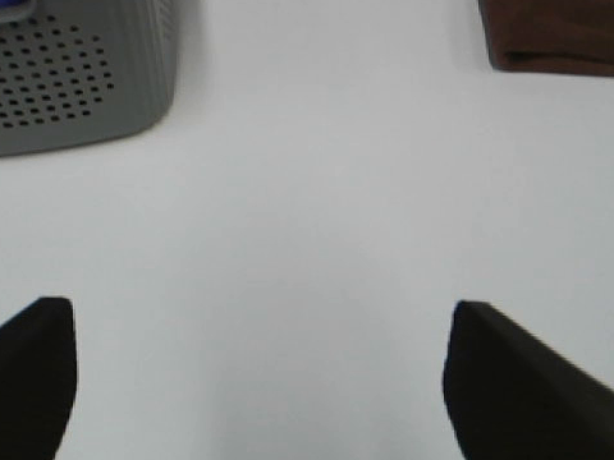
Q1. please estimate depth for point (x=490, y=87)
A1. Roughly 49.2 cm.

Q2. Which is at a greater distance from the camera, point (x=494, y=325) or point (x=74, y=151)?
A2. Point (x=74, y=151).

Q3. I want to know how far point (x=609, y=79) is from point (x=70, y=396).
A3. Roughly 49.6 cm.

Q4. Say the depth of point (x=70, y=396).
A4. Roughly 11.8 cm.

